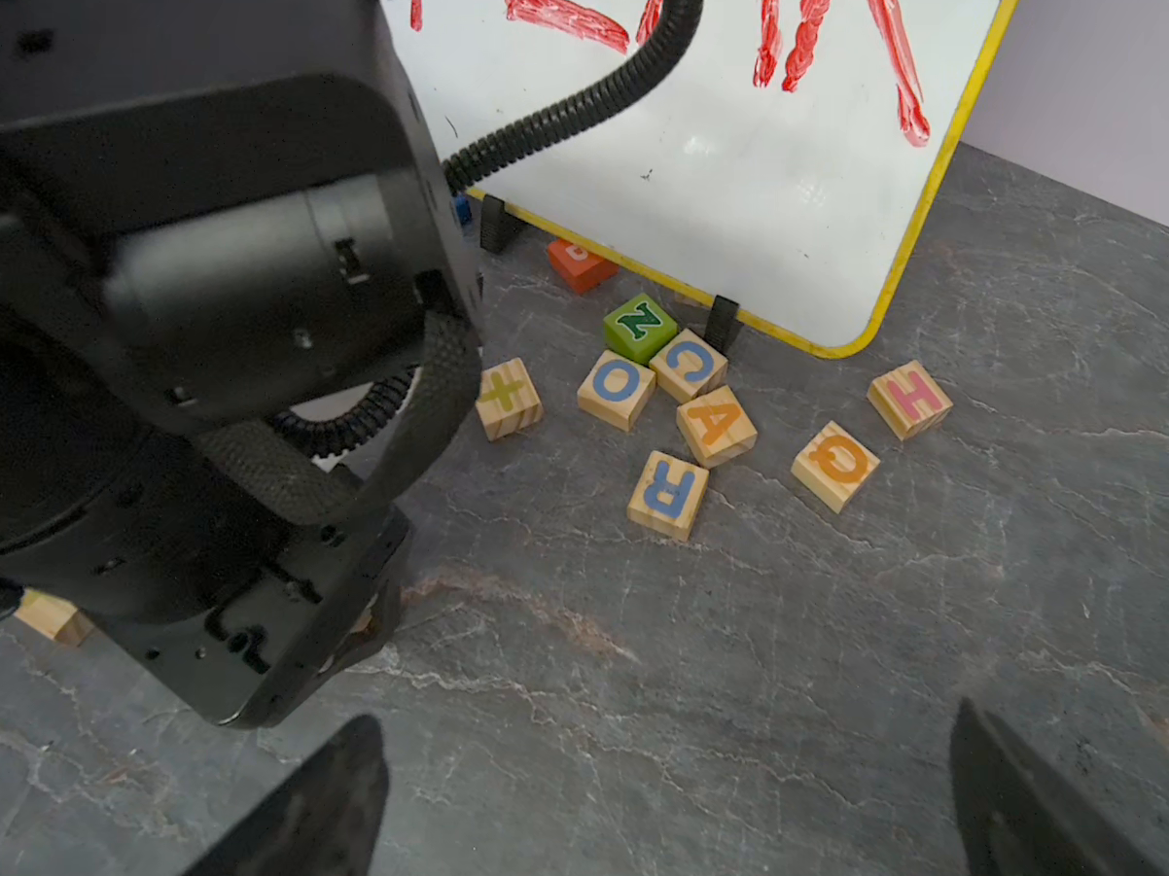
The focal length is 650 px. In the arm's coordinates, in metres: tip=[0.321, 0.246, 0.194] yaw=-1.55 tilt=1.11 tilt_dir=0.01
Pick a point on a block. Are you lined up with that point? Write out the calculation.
Block: at (715, 425)
Where the gripper would land if lowered straight down: (655, 854)
Error right in the image ≈ 0.027 m
Error up in the image ≈ 0.164 m
Image right, in the arm's axes = (cos(yaw), sin(yaw)) = (cos(-1.55), sin(-1.55)) = (0.021, -1.000)
Image up, in the arm's axes = (-sin(yaw), cos(yaw)) = (1.000, 0.021)
Move = error right × image right + error up × image up = 0.027 × (0.021, -1.000) + 0.164 × (1.000, 0.021) = (0.165, -0.024) m
Target = tip + move = (0.321, 0.246) + (0.165, -0.024) = (0.486, 0.222) m
Distance to move = √(0.165² + (-0.024)²) = 0.167 m
Lined up (within 0.02 m)? 0.167 ≥ 0.02, so no
